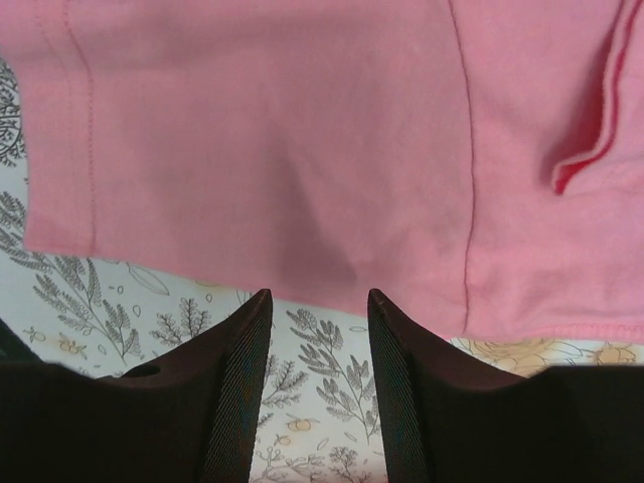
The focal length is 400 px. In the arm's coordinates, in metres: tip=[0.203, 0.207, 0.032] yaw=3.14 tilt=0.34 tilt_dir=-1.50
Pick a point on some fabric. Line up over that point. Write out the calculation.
Fabric: pixel (437, 153)
Going straight down, the gripper lands at: (320, 266)
Gap right in the picture ~ 0.042 m
Gap up in the picture ~ 0.049 m
Picture right, in the arm's axes = (cos(yaw), sin(yaw)) = (cos(3.14), sin(3.14)) = (-1.000, 0.002)
Picture up, in the arm's axes = (-sin(yaw), cos(yaw)) = (-0.002, -1.000)
Move = gap right * picture right + gap up * picture up = 0.042 * (-1.000, 0.002) + 0.049 * (-0.002, -1.000) = (-0.042, -0.049) m
New position = tip + move = (0.203, 0.207) + (-0.042, -0.049) = (0.161, 0.158) m
Length of the move = sqrt((-0.042)**2 + (-0.049)**2) = 0.065 m
Already lined up (within 0.02 m)? 0.065 >= 0.02, so no
